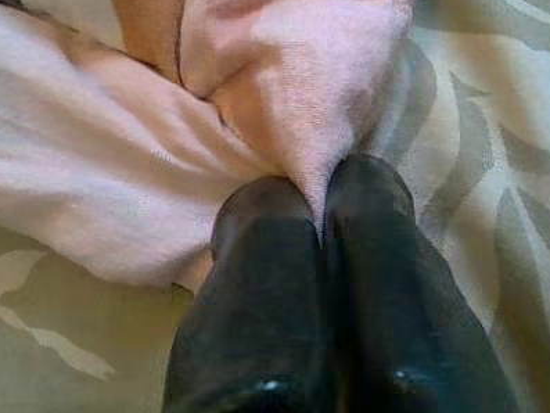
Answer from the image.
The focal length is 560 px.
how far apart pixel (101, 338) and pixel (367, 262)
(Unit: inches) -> 2.8 inches
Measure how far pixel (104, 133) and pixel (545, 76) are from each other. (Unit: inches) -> 3.5 inches
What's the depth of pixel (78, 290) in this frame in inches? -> 4.6 inches
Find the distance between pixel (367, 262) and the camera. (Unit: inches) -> 2.7 inches
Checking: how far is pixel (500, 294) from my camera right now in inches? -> 4.0 inches
